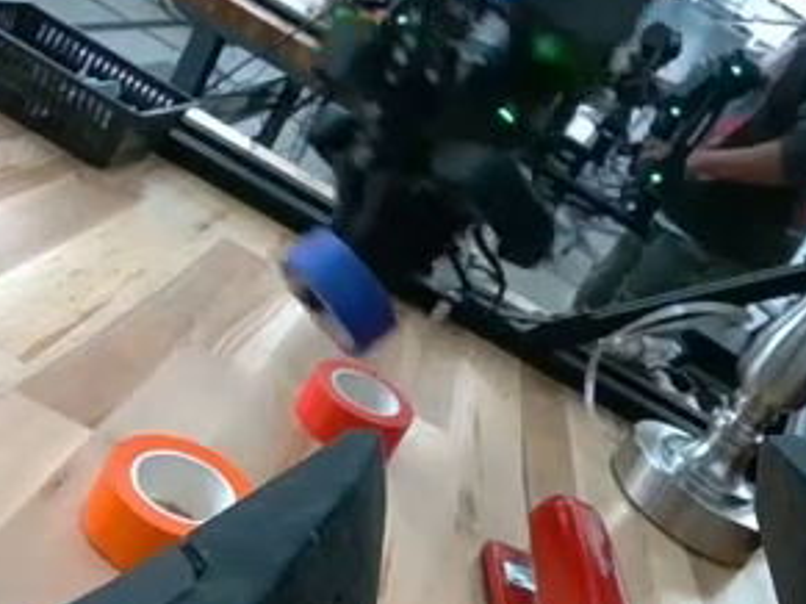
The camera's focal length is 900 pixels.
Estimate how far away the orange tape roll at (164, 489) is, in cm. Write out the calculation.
Actual span ≈ 5.9 cm
Opposite edges: (86, 537), (211, 449)
Apparent span = √((211 - 86)² + (537 - 449)²) = 153 px
Distance from the camera = focal length · actual span / apparent span = 900 · 5.9 / 153 = 34.7 cm
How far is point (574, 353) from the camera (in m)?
0.806
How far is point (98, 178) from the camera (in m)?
0.628
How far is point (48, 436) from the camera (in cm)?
37.6
